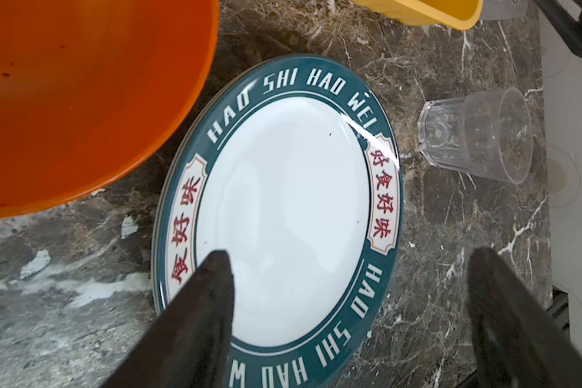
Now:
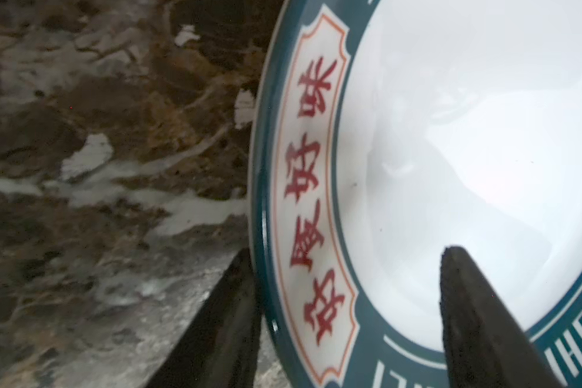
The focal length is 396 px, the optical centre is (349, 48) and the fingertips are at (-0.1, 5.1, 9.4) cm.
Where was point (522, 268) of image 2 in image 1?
[306, 299]
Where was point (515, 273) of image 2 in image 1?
[302, 301]
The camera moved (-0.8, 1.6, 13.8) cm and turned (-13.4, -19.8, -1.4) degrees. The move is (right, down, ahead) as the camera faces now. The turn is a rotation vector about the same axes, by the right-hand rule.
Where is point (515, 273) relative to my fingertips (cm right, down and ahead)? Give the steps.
In image 1: (302, 301)
Lens distortion: small
Corrected for the turn = (302, 301) rotated by (13.4, 19.8, 1.4) degrees = (434, 189)
Disparity in y = 189 − 273 = -84 px
Pixels from centre = 189 − 48 = 141 px
Depth = (focal length × move down − pixels from centre × move ahead) / disparity = (396 × 1.6 − 141 × 13.8) / (-84) = (633.6 − 1945.8) / (-84) = -1312.2 / (-84) = 15.6 cm
Right of the camera ≈ 6.6 cm
Down from the camera ≈ 8.2 cm
From the fingertips = (right, down, depth) − fingertips = (6.6, 8.2, 15.6) − (-0.1, 5.1, 9.4) = (6.7, 3.1, 6.2) cm
Is that point where the fingertips would close? no
